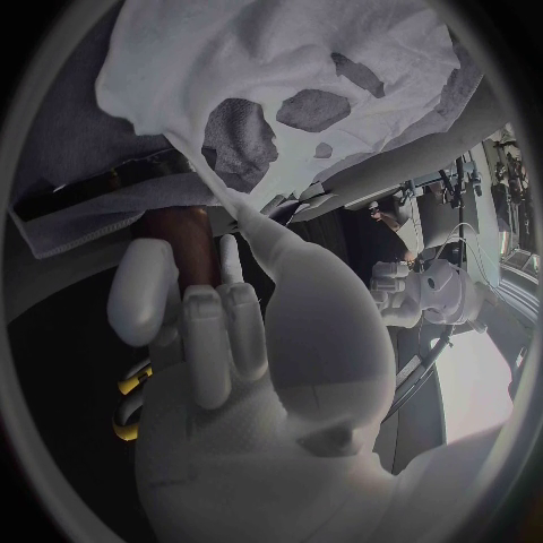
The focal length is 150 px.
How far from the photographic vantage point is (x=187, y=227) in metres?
0.116

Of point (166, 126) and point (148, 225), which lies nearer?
point (166, 126)

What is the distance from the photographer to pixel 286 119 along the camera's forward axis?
0.079 meters

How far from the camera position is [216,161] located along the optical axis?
0.092 metres

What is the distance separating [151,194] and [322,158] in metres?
0.170

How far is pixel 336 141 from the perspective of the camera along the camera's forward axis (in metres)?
0.119

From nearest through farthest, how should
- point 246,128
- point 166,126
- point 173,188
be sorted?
point 166,126, point 246,128, point 173,188

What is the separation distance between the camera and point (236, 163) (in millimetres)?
104

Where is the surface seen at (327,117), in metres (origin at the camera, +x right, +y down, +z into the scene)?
(0.044, -0.090, 0.084)

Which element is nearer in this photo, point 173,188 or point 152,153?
point 152,153

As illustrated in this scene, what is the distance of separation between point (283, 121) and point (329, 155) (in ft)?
0.300

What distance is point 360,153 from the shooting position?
0.482ft

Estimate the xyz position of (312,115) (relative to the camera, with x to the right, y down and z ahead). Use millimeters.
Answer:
(31, -85, 80)

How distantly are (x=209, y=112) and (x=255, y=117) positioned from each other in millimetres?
26

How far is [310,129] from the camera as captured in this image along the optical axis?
95 millimetres

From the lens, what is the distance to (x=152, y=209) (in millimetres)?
105

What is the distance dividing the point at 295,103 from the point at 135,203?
0.403 feet

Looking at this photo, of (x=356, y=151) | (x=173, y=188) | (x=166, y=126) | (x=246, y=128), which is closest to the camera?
(x=166, y=126)

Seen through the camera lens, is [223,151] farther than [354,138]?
No

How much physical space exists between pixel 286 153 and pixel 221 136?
63 millimetres

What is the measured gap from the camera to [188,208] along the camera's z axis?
0.396 ft

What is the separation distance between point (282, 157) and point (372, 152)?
12.8cm

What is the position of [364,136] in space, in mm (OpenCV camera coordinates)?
(100, -111, 113)
